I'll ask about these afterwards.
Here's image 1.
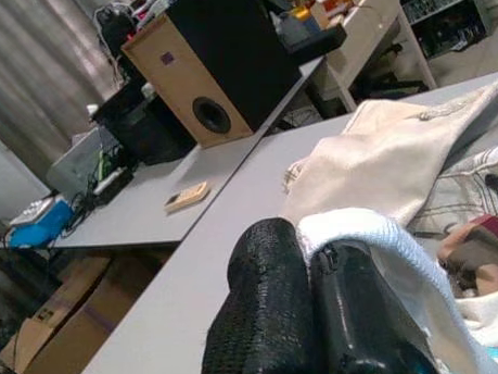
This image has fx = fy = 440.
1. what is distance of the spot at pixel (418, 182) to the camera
It's roughly 433 millimeters from the lens.
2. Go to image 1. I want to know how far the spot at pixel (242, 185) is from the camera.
Maybe 848 millimeters.
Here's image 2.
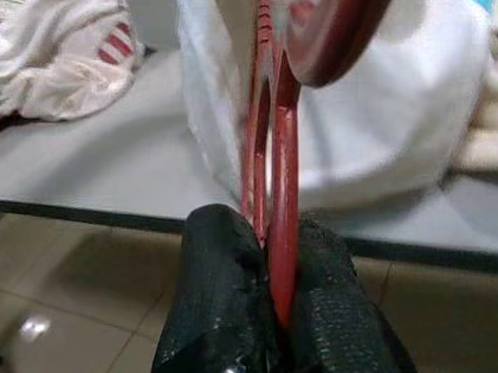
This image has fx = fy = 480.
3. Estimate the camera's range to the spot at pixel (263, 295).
Around 64 millimeters.
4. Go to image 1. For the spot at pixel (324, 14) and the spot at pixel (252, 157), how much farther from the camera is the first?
350 millimeters behind.
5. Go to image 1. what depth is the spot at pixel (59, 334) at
Depth: 1190 millimeters.
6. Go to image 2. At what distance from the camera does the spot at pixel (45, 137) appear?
It's 492 millimeters away.
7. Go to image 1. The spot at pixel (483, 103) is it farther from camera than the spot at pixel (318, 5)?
no
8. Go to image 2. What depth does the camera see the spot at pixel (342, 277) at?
68 millimeters, roughly.
